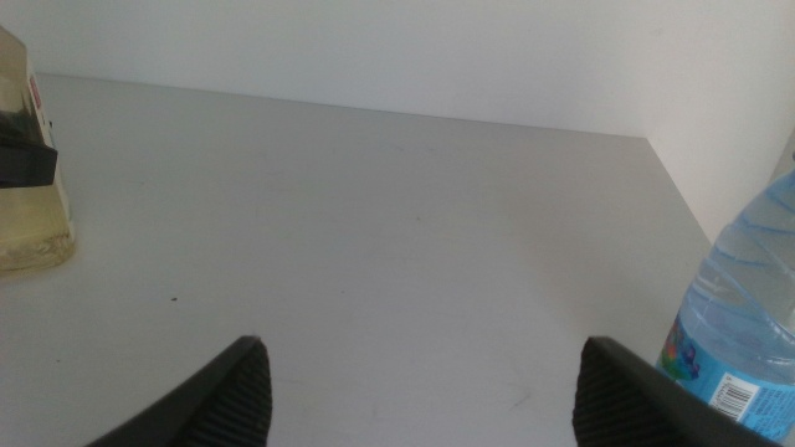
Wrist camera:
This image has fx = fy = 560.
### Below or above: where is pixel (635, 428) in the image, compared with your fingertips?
below

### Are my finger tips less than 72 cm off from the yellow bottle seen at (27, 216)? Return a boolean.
true

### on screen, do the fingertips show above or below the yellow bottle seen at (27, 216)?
below

